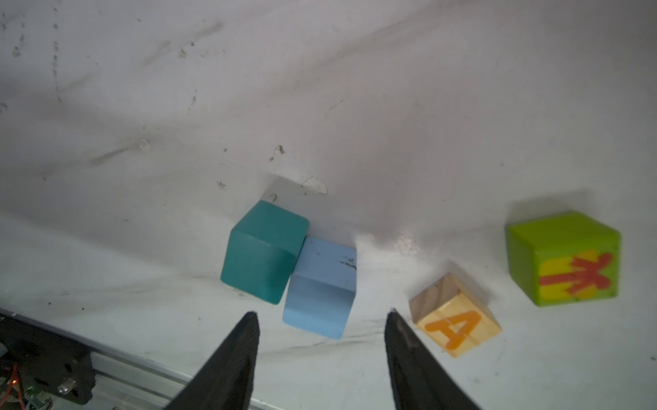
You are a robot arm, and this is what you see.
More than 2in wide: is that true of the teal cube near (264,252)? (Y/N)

N

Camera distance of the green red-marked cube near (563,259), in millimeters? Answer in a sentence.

The distance between the lens and the green red-marked cube near (563,259) is 90mm.

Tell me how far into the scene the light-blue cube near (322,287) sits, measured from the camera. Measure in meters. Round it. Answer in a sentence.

The light-blue cube near (322,287) is at a depth of 0.10m.

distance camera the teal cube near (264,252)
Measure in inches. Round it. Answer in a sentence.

The distance between the lens and the teal cube near (264,252) is 4in.

